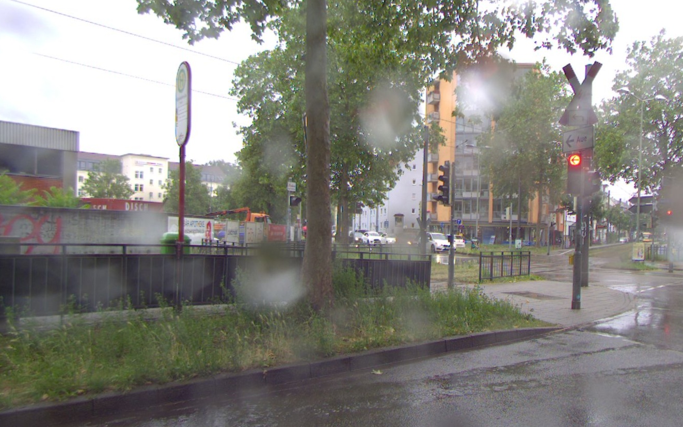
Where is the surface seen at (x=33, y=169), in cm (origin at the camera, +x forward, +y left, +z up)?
(2101, 1200, 162)

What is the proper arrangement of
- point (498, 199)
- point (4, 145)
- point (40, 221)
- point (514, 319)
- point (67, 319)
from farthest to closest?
point (498, 199), point (4, 145), point (40, 221), point (514, 319), point (67, 319)

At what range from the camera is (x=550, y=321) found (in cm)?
827

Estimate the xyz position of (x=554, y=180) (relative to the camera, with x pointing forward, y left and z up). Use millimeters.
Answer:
(10430, -4502, 668)

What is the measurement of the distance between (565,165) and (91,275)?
29.2 ft

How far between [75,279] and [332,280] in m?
3.35

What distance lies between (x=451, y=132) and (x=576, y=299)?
188 feet

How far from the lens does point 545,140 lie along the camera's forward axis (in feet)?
34.5

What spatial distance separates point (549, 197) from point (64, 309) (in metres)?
9.12

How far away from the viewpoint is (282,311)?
22.3ft

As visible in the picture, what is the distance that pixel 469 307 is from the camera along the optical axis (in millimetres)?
8458

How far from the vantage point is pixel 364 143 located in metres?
30.5

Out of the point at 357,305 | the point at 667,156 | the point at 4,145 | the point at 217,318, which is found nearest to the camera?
the point at 217,318

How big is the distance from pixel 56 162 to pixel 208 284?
61.3 ft

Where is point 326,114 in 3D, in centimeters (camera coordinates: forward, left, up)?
(735, 20, 135)

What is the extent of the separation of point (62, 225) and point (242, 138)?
44.0ft

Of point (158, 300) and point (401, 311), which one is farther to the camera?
point (401, 311)

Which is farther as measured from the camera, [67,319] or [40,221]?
[40,221]

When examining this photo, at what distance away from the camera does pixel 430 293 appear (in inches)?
357

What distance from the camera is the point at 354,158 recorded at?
33665 millimetres

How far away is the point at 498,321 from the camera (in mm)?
7940

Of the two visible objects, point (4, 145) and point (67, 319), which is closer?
point (67, 319)

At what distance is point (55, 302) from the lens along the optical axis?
582 cm
